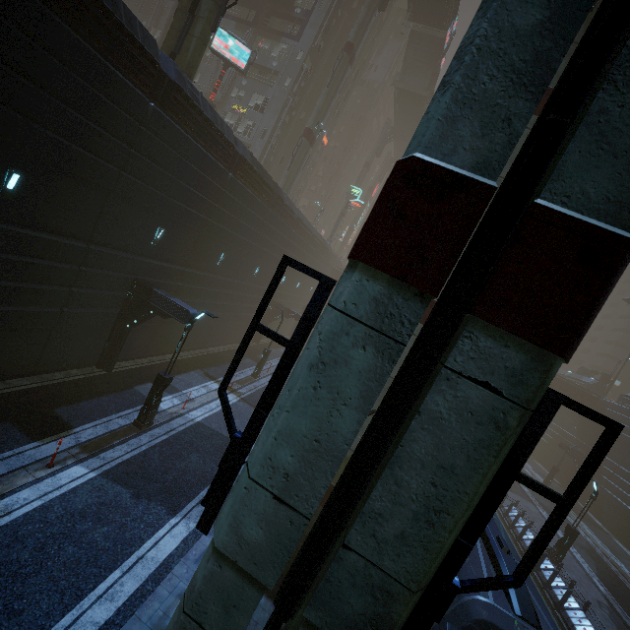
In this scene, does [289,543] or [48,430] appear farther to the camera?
[48,430]

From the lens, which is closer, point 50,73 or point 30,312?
point 50,73

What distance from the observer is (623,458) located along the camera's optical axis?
109 ft

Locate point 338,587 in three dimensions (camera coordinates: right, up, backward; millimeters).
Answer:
(228, -2685, -3107)

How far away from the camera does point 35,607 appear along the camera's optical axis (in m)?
6.63

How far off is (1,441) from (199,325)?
13.6 metres

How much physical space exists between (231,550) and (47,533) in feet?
26.5

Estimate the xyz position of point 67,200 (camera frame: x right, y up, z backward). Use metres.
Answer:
(-8.73, 4.04, -11.11)

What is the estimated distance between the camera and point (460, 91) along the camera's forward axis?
9.49 feet

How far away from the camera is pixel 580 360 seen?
72875mm

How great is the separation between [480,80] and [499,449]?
332 centimetres

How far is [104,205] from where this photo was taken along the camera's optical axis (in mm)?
12414

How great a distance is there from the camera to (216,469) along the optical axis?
1300 centimetres

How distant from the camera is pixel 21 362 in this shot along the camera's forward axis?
1243 centimetres

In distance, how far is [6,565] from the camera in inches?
277

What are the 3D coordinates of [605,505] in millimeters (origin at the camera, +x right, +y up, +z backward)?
(29925, -19596, -32406)

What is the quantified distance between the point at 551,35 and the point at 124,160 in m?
13.9

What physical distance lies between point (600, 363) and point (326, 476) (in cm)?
8667

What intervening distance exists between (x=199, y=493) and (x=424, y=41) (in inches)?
2049

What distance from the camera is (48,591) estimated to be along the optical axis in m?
6.97

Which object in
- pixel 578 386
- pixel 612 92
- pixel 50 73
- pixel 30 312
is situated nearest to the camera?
pixel 612 92

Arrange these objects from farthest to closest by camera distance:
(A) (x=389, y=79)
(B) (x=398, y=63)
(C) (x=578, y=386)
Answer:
(B) (x=398, y=63) > (A) (x=389, y=79) > (C) (x=578, y=386)

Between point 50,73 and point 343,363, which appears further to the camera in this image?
point 50,73
